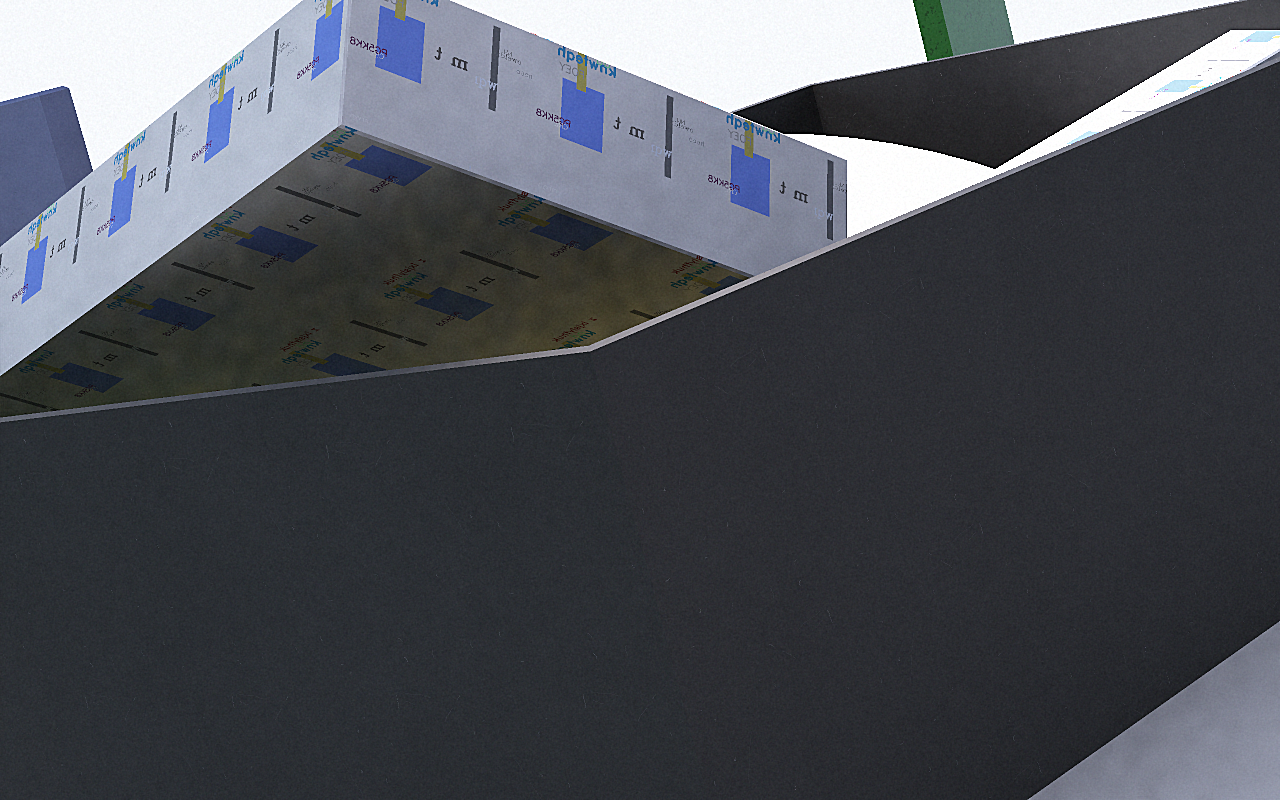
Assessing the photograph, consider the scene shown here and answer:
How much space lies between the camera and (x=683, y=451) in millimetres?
725

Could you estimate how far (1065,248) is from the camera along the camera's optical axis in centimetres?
85.4

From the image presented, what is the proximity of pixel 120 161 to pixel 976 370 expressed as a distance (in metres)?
0.297

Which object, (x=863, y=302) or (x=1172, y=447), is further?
(x=1172, y=447)

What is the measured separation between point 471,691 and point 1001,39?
279.7 centimetres

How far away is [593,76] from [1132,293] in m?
0.178

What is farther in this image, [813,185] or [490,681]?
[813,185]

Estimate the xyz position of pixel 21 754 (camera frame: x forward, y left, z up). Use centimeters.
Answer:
(92.3, 19.9, -11.4)

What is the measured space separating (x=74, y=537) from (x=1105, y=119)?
0.465m

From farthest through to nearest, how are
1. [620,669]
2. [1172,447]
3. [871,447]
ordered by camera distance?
[1172,447] → [871,447] → [620,669]

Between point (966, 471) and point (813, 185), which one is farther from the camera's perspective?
point (813, 185)

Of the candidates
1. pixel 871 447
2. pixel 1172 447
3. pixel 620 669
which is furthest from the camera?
pixel 1172 447

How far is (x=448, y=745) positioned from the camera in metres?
0.782

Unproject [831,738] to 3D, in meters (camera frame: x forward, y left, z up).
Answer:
(0.759, -0.051, -0.090)

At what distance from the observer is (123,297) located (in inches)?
35.87

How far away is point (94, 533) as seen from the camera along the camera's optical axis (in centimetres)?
86.1

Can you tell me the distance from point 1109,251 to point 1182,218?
1.71 inches

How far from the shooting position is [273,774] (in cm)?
83.8

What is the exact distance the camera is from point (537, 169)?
0.845m

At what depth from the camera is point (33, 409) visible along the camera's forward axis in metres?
0.995

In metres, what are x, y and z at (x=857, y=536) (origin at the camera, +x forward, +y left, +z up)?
(0.773, -0.059, -0.037)

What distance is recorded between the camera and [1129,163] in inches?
34.73

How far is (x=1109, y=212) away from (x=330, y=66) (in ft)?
0.788
